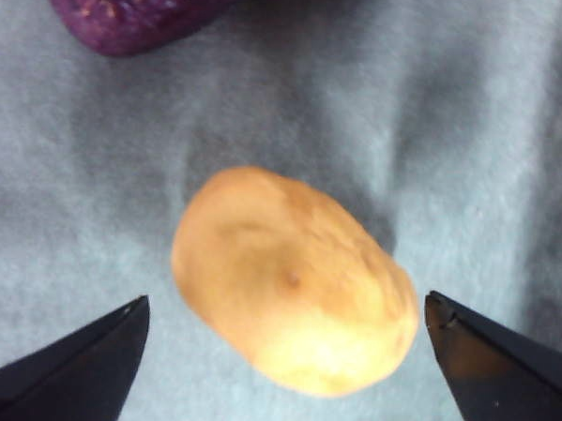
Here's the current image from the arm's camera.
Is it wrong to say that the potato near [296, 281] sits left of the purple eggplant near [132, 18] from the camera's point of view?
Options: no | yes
yes
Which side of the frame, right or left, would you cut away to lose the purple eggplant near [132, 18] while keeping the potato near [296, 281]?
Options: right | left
left
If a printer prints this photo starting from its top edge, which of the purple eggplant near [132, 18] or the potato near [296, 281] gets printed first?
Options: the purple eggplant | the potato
the purple eggplant
